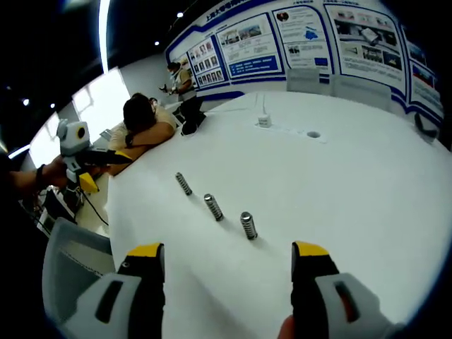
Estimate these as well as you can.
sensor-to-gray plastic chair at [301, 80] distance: 140.2 centimeters.
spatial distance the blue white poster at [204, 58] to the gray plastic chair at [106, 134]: 248.2 centimeters.
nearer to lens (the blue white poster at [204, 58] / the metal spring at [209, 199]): The metal spring.
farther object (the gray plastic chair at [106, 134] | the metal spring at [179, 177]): The gray plastic chair.
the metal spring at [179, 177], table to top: 5.4 centimeters.
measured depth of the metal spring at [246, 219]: 17.2 centimeters.
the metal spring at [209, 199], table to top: 5.6 centimeters.
